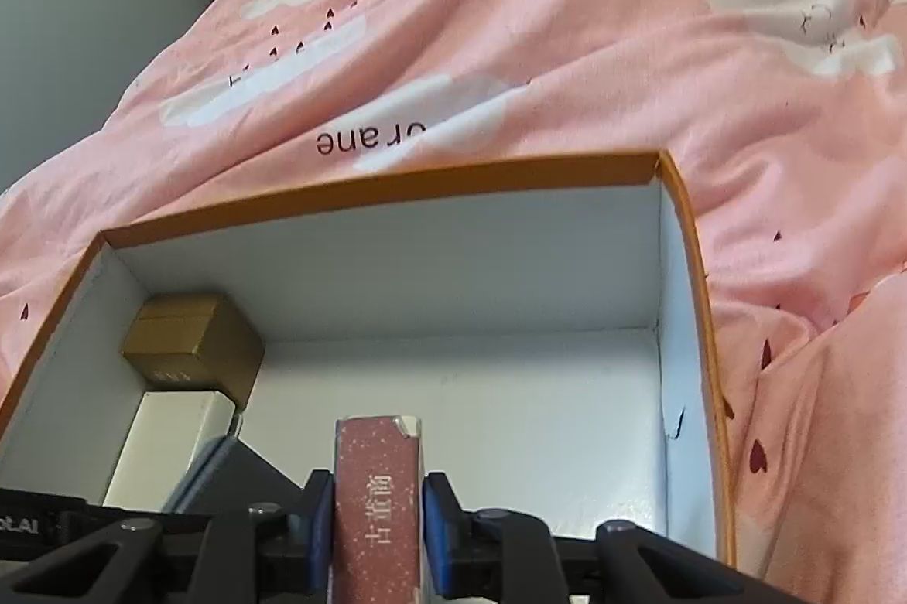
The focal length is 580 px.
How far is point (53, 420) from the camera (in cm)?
26.3
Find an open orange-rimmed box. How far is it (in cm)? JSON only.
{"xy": [693, 291], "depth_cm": 17.0}
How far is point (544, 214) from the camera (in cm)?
22.9
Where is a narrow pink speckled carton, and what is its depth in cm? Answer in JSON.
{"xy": [377, 516], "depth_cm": 11.7}
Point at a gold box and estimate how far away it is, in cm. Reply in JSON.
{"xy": [193, 342], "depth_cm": 29.6}
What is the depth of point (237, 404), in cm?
32.5
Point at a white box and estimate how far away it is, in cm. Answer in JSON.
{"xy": [174, 438], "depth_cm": 30.0}
